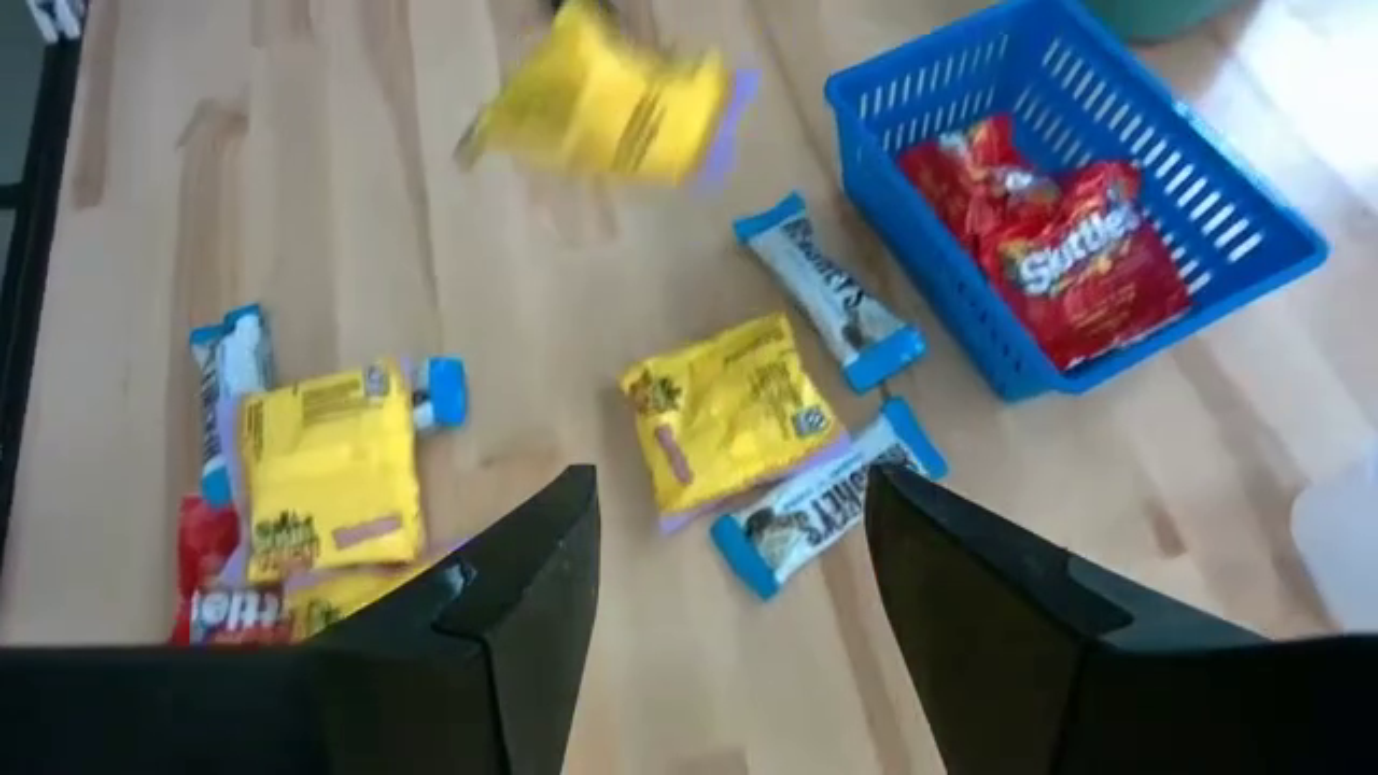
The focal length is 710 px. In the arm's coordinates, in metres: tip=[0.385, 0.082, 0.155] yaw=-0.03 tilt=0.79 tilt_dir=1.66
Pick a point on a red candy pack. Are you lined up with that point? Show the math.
Red candy pack: at (1069, 250)
Spot straight below the gripper: (766, 615)
Error right in the image: about 0.120 m
Error up in the image: about 0.126 m
Image right, in the arm's axes = (cos(yaw), sin(yaw)) = (cos(-0.03), sin(-0.03)) = (1.000, -0.030)
Image up, in the arm's axes = (-sin(yaw), cos(yaw)) = (0.030, 1.000)
Move = error right * image right + error up * image up = 0.120 * (1.000, -0.030) + 0.126 * (0.030, 1.000) = (0.124, 0.122) m
Goal = tip + move = (0.385, 0.082) + (0.124, 0.122) = (0.509, 0.204) m
Length of the move = sqrt(0.124^2 + 0.122^2) = 0.174 m
Lined up (within 0.02 m)? 0.174 >= 0.02, so no
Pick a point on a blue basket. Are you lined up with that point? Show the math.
Blue basket: at (1025, 61)
Spot straight below the gripper: (766, 615)
Error right in the image: about 0.124 m
Error up in the image: about 0.227 m
Image right, in the arm's axes = (cos(yaw), sin(yaw)) = (cos(-0.03), sin(-0.03)) = (1.000, -0.030)
Image up, in the arm's axes = (-sin(yaw), cos(yaw)) = (0.030, 1.000)
Move = error right * image right + error up * image up = 0.124 * (1.000, -0.030) + 0.227 * (0.030, 1.000) = (0.131, 0.223) m
Goal = tip + move = (0.385, 0.082) + (0.131, 0.223) = (0.516, 0.305) m
Length of the move = sqrt(0.131^2 + 0.223^2) = 0.259 m
Lined up (within 0.02 m)? 0.259 >= 0.02, so no
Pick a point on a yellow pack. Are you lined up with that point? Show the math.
Yellow pack: at (328, 438)
Spot straight below the gripper: (766, 615)
Error right in the image: about -0.160 m
Error up in the image: about 0.061 m
Image right, in the arm's axes = (cos(yaw), sin(yaw)) = (cos(-0.03), sin(-0.03)) = (1.000, -0.030)
Image up, in the arm's axes = (-sin(yaw), cos(yaw)) = (0.030, 1.000)
Move = error right * image right + error up * image up = -0.160 * (1.000, -0.030) + 0.061 * (0.030, 1.000) = (-0.158, 0.066) m
Goal = tip + move = (0.385, 0.082) + (-0.158, 0.066) = (0.227, 0.148) m
Length of the move = sqrt((-0.158)^2 + 0.066^2) = 0.171 m
Lined up (within 0.02 m)? 0.171 >= 0.02, so no
